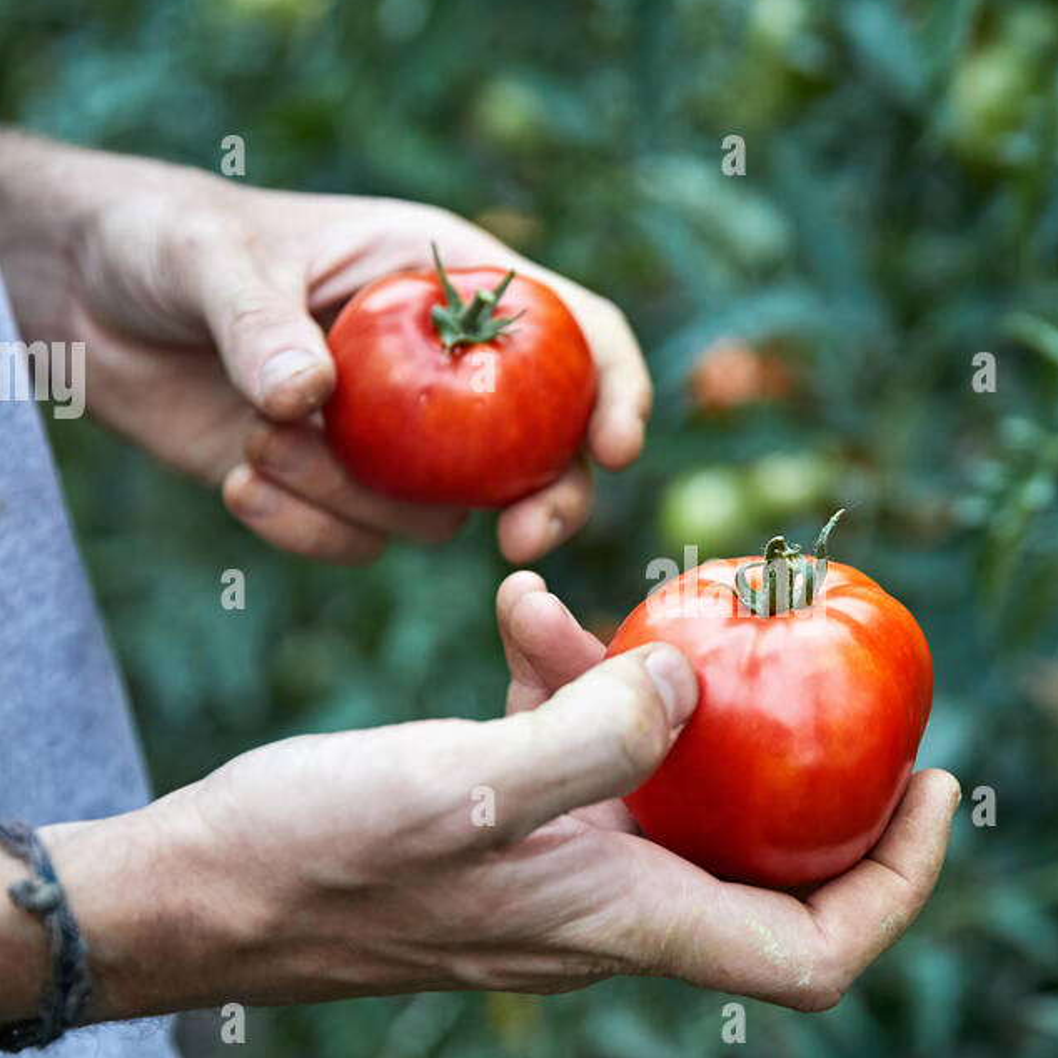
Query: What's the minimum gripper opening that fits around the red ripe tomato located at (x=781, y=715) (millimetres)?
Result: Approximately 82 mm.
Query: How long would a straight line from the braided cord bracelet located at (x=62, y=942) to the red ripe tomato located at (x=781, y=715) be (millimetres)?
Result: Approximately 181 mm.
